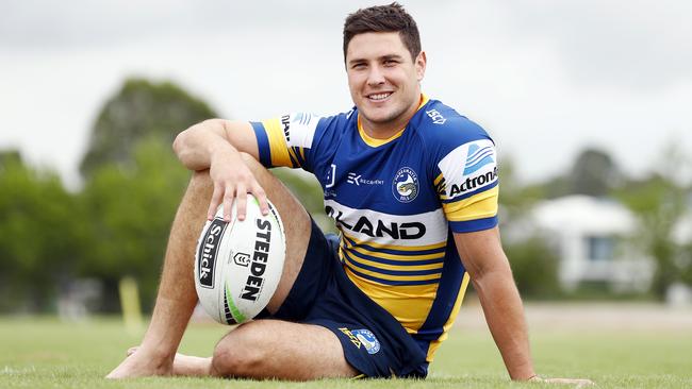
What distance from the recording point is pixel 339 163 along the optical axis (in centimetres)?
488

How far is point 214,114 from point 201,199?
53.0 metres

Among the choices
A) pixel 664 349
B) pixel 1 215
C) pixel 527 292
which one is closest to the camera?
pixel 664 349

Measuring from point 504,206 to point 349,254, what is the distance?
41.5 metres

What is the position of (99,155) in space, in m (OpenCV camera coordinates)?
(-14.19, -2.24, 55.38)

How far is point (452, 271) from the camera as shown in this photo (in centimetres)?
491

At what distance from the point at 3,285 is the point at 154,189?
7019 millimetres

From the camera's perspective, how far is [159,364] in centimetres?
465

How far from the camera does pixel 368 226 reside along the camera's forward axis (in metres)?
4.81

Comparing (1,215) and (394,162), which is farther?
(1,215)

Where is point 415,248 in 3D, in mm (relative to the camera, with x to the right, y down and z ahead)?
(346, 267, 4777)

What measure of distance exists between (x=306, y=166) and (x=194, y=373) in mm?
1246

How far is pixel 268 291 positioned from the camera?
449 cm

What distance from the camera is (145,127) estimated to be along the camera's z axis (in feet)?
186

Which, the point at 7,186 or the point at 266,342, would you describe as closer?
the point at 266,342

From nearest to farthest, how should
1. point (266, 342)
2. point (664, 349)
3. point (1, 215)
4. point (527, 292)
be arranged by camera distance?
point (266, 342), point (664, 349), point (1, 215), point (527, 292)

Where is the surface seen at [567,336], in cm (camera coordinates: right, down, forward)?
(428, 274, 1855)

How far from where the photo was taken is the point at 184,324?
15.7 ft

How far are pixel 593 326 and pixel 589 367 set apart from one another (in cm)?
1879

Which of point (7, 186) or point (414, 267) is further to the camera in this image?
point (7, 186)

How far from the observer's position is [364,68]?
478 cm

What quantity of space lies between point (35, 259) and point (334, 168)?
34.3 metres

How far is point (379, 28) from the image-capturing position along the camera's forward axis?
4738 millimetres
